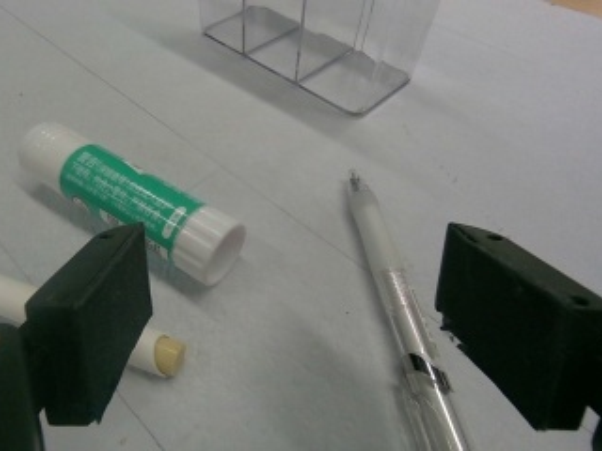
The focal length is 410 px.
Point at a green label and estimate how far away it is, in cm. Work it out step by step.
Pixel: (106, 185)
Edge pixels: (110, 222), (140, 172)
Size in the image = sqrt((140 - 110)^2 + (222 - 172)^2) = 58 px
Physical size: about 2.1 cm
Depth = focal length * physical size / size in the image = 410 * 2.1 / 58 = 14.8 cm
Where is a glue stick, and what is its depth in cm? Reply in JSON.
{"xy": [194, 235], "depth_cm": 13.6}
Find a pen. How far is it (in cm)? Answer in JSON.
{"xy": [433, 418], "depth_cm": 11.9}
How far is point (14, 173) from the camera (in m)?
0.18
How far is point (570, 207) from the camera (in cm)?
18.2
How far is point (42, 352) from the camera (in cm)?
6.4
